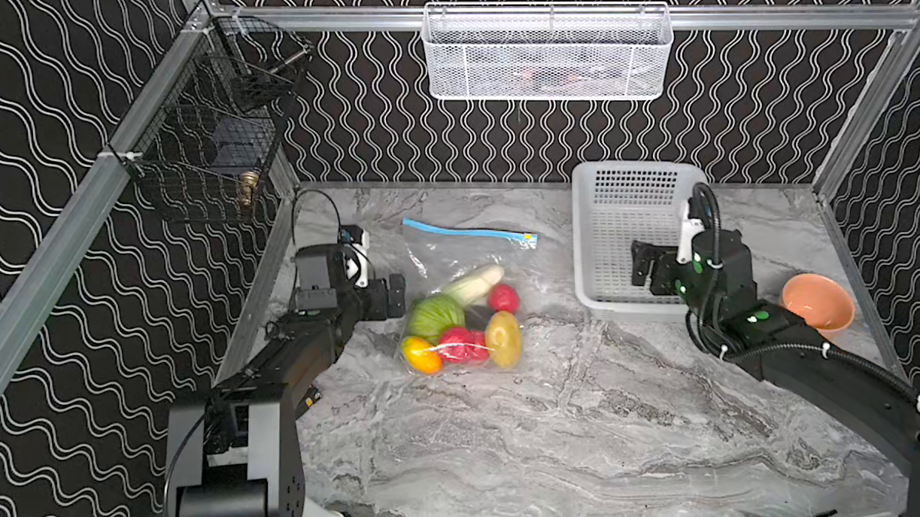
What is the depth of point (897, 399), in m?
0.493
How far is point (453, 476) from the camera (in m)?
0.852
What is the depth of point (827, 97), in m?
1.095
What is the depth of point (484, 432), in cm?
89.3
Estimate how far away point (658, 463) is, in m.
0.860
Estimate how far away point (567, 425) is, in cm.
90.1
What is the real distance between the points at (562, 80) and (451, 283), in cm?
41.4
